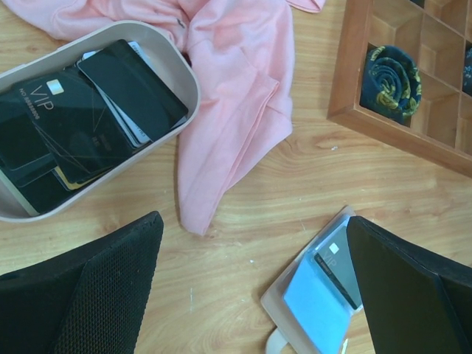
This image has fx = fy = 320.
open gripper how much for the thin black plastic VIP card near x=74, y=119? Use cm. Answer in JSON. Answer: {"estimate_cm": 5.4}
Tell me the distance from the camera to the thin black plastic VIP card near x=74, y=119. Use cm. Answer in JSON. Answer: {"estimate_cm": 25.2}
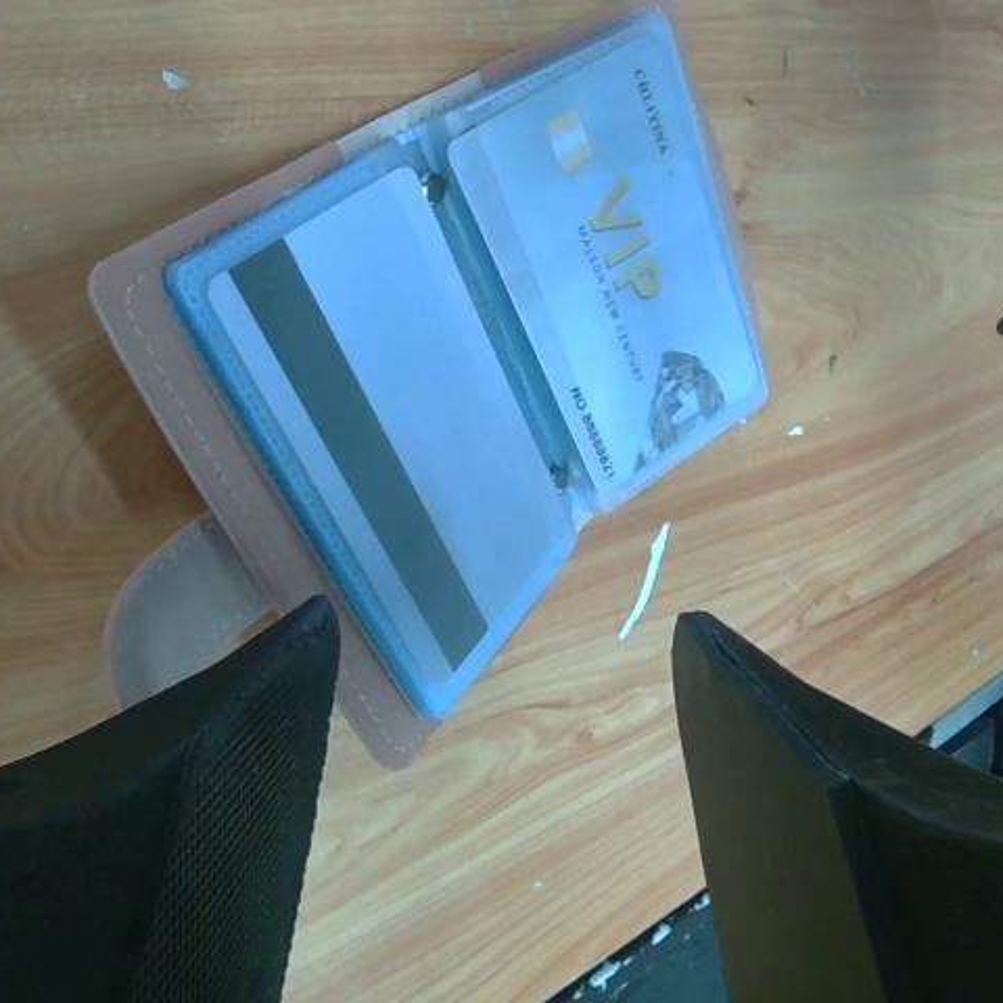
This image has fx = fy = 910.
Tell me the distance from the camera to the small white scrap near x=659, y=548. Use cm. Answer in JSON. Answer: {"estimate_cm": 24.6}
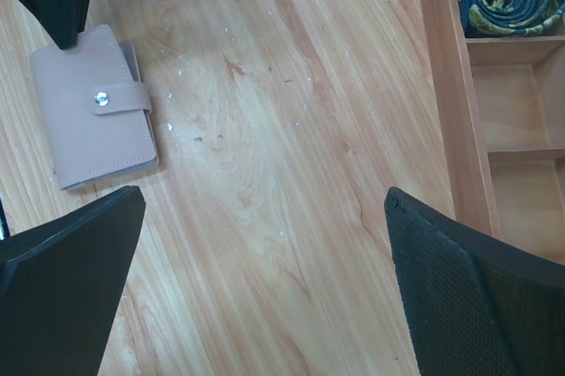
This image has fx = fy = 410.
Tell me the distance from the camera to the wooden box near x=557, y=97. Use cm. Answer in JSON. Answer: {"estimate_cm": 32.3}
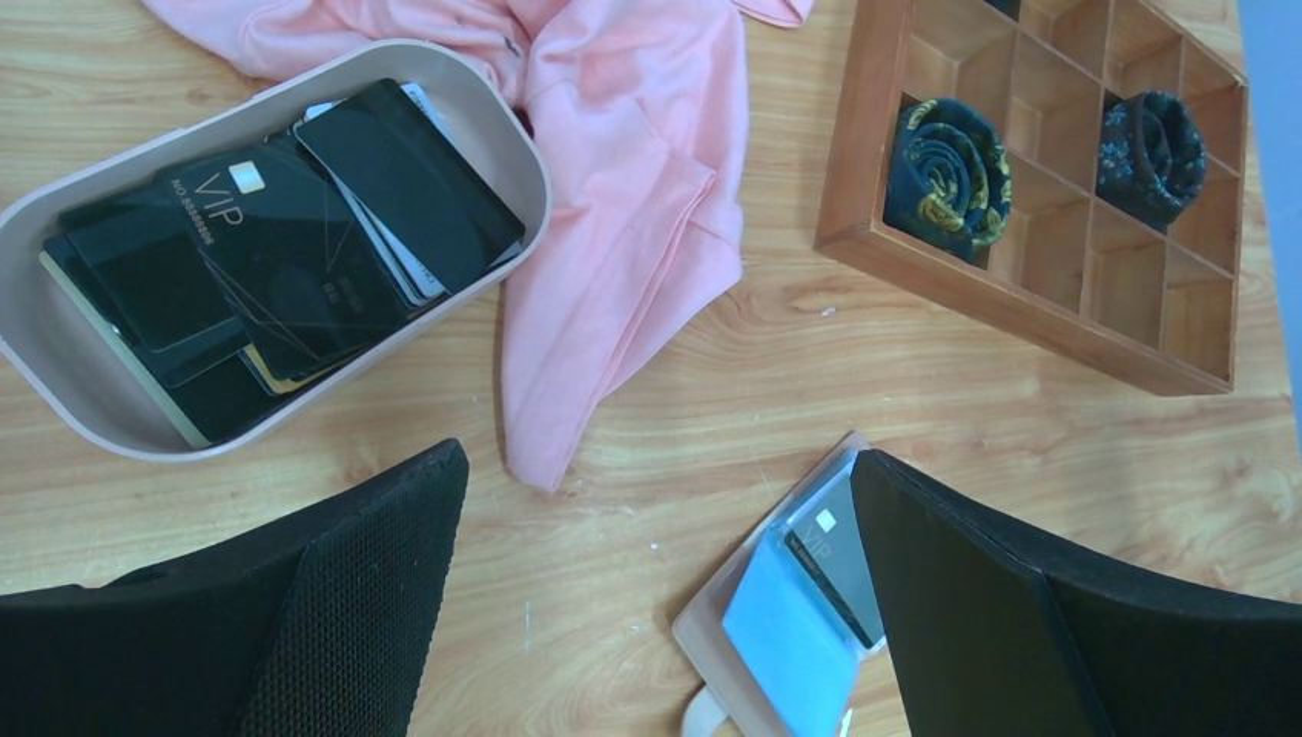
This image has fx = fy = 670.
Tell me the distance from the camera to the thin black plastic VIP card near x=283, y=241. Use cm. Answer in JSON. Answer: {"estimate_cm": 24.9}
